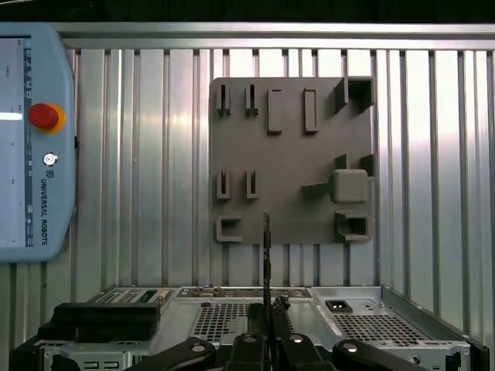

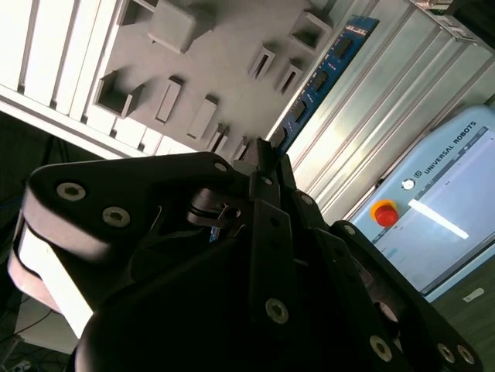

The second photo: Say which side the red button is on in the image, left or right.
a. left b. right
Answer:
b
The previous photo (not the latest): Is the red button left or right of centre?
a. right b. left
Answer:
b
